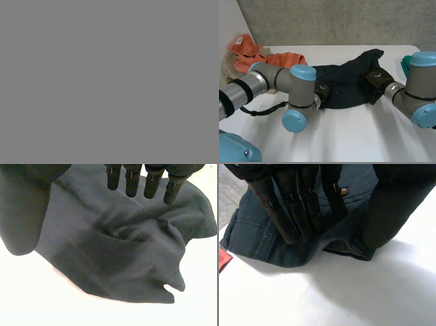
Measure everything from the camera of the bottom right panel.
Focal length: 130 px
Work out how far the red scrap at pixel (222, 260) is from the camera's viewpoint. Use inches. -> Estimated at 10.0 in.
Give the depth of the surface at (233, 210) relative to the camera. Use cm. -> The surface at (233, 210) sits about 51.7 cm away.
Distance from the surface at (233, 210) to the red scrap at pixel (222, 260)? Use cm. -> 35.5 cm
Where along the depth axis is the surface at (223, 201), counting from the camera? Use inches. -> 19.3 in.
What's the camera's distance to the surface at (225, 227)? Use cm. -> I'd estimate 50.0 cm.
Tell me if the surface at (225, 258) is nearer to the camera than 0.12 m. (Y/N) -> N.
